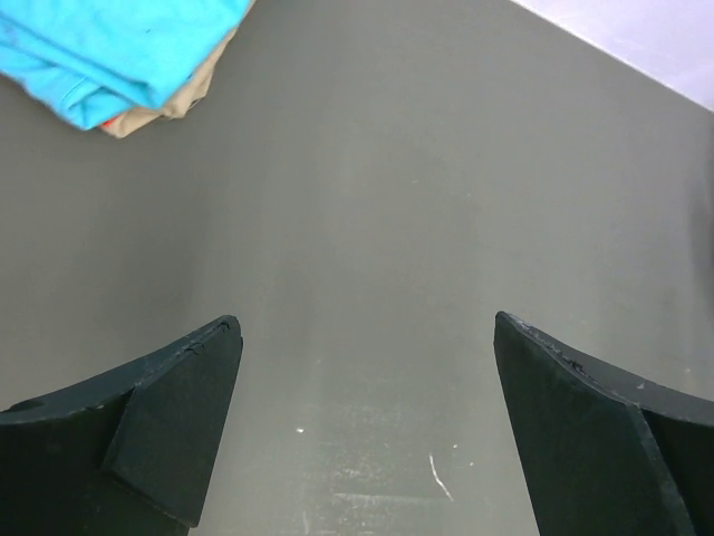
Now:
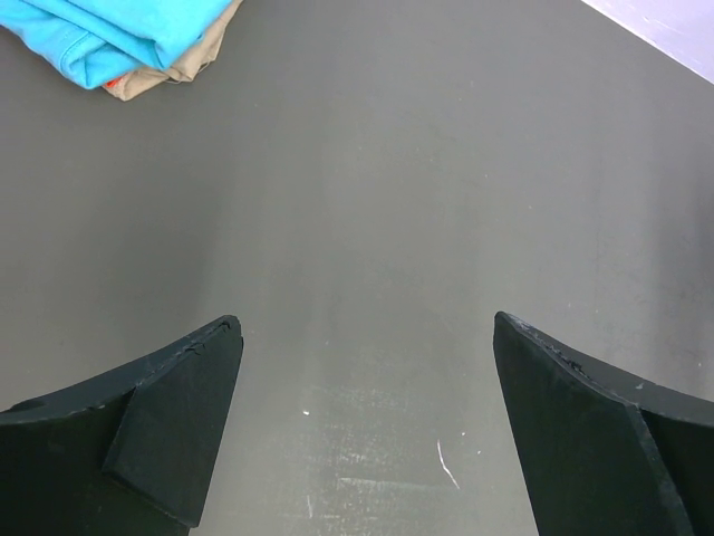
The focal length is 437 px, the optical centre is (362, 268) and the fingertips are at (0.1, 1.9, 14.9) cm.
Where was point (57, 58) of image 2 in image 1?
[56, 103]
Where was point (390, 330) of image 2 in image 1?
[381, 346]
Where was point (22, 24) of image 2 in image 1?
[24, 73]
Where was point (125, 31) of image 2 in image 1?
[119, 76]
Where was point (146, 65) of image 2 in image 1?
[140, 105]
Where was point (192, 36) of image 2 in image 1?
[182, 76]
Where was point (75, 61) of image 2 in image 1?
[73, 105]
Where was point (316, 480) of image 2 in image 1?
[311, 496]
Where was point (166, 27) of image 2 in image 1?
[158, 70]
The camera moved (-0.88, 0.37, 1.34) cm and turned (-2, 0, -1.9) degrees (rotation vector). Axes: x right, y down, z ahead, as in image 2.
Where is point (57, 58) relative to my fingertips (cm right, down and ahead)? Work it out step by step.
Same point in image 1: (56, 103)
Lens distortion: small
Corrected for the turn = (56, 103) rotated by (2, 0, 1.9) degrees = (58, 75)
Disparity in y = 75 - 58 = 17 px
Pixels from centre = 75 - 268 = -193 px
Depth = (focal length * move down - pixels from centre * move ahead) / disparity = (437 * 0.37 - (-193) * 1.34) / 17 = (161.69 - (-258.62)) / 17 = 420.31 / 17 = 24.7 cm
Right of the camera: about -17.5 cm
Down from the camera: about -12.1 cm
Offset = (right, down, depth) - fingertips = (-17.5, -12.1, 24.7) - (0.1, 1.9, 14.9) = (-17.6, -14.0, 9.8) cm
Between the fingers? no
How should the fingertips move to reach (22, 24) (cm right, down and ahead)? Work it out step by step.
Same point in image 1: (24, 73)
Lens distortion: small
Corrected for the turn = (24, 73) rotated by (2, 0, 1.9) degrees = (25, 43)
Disparity in y = 43 - 24 = 19 px
Pixels from centre = 43 - 268 = -225 px
Depth = (focal length * move down - pixels from centre * move ahead) / disparity = (437 * 0.37 - (-225) * 1.34) / 19 = (161.69 - (-301.5)) / 19 = 463.19 / 19 = 24.4 cm
Right of the camera: about -19.2 cm
Down from the camera: about -13.8 cm
Offset = (right, down, depth) - fingertips = (-19.2, -13.8, 24.4) - (0.1, 1.9, 14.9) = (-19.3, -15.7, 9.5) cm
Between the fingers? no
